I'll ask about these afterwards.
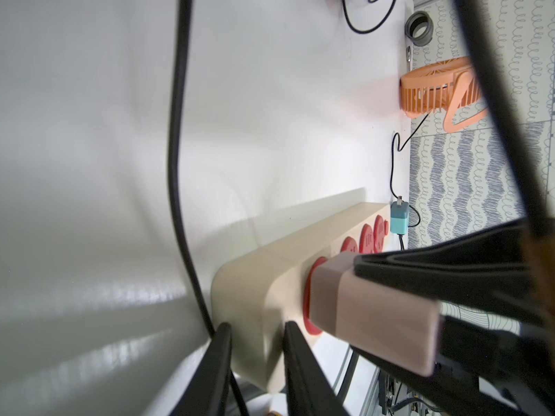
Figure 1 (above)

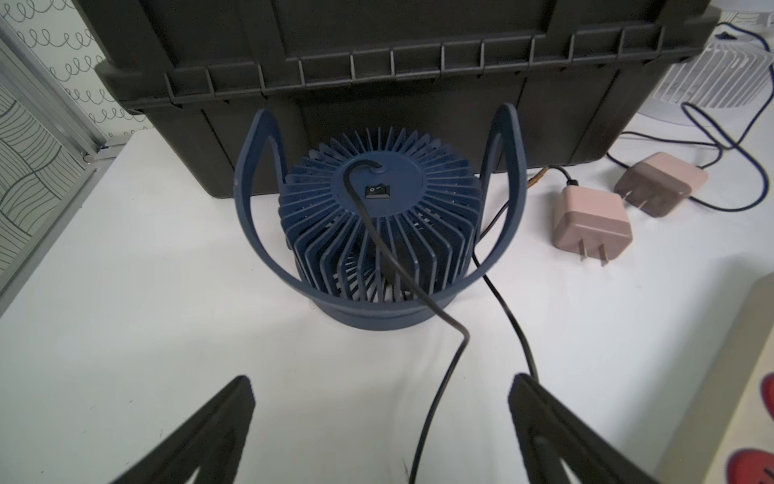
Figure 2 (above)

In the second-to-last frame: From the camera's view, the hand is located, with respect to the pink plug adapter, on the left.
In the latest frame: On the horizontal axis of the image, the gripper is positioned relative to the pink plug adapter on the left.
